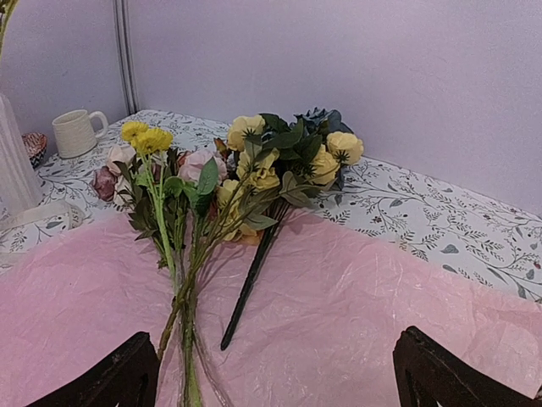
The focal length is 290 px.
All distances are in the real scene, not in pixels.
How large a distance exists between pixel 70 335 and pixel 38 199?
0.31 m

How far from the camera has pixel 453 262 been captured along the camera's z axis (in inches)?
12.93

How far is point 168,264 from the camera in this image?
30.2 cm

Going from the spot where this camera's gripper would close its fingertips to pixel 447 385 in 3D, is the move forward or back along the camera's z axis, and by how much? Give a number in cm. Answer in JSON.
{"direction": "back", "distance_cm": 3.4}

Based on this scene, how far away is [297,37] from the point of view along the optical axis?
48.4 cm

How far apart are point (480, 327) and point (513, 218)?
322mm

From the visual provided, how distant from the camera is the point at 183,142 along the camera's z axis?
0.59 m

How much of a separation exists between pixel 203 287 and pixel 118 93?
720mm

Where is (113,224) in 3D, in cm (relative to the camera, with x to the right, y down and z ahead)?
(-22.8, 3.2, 36.9)

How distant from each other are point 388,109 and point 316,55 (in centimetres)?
16.7

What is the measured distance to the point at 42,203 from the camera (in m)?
0.41

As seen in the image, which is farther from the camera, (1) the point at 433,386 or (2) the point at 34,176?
(2) the point at 34,176

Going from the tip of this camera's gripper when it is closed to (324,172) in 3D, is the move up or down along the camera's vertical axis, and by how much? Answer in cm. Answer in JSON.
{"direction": "up", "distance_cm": 9.2}

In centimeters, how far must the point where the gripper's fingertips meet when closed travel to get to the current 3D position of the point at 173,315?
17.9

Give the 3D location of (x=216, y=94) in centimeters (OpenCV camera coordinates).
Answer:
(-13.3, -25.5, 64.5)

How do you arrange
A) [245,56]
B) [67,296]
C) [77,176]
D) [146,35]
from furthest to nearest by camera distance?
[146,35]
[245,56]
[77,176]
[67,296]

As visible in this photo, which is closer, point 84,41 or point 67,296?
point 67,296

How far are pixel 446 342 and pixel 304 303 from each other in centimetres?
14.8

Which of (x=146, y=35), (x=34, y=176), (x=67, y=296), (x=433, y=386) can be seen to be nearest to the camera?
(x=433, y=386)

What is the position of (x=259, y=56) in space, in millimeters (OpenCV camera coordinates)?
(-26, -299, 542)

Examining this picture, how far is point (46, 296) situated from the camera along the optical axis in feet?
0.85

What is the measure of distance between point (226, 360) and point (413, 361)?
0.20 m

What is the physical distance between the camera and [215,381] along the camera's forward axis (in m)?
0.21

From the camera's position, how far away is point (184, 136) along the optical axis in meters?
0.61

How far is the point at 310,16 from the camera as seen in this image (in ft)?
1.48

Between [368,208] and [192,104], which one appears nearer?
[368,208]

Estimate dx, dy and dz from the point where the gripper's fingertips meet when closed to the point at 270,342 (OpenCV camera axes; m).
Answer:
(-0.003, 0.078, 0.152)
